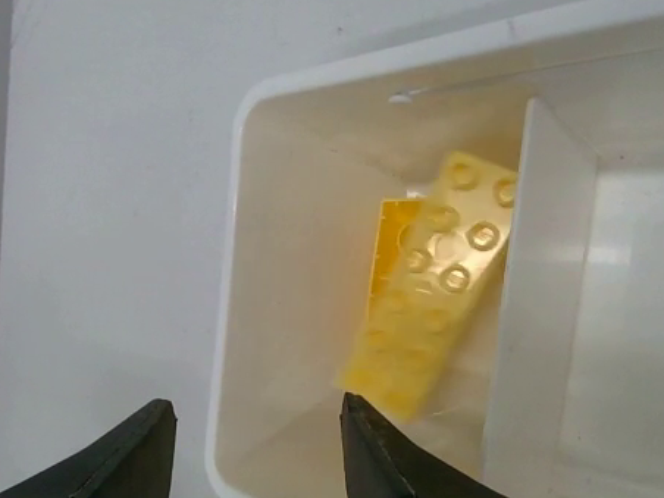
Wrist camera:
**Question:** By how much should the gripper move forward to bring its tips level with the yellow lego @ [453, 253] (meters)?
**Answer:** 0.072 meters

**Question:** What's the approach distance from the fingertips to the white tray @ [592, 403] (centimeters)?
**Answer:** 2.8 centimeters

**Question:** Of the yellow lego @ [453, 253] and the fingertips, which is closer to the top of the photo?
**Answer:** The yellow lego @ [453, 253]

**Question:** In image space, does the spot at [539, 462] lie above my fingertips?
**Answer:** No

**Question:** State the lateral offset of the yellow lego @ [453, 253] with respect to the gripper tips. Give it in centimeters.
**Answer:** Right: 6.8 centimeters

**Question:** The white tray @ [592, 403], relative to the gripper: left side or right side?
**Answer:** Right

